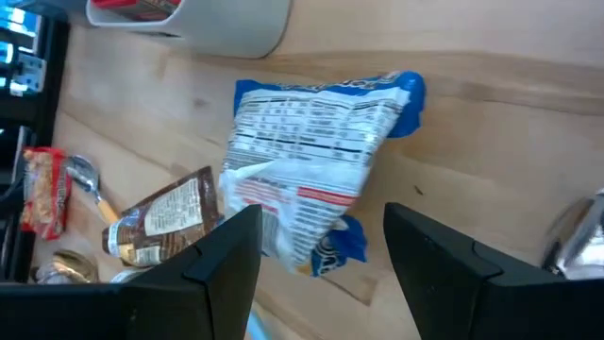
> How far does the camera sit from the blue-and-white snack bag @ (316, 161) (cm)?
about 13 centimetres
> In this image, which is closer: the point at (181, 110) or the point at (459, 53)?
the point at (459, 53)
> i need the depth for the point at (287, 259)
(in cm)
about 14 centimetres
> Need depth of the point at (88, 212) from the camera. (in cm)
about 40 centimetres
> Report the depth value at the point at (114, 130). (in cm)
about 37 centimetres
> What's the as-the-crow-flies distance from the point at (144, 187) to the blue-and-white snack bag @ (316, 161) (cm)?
about 26 centimetres
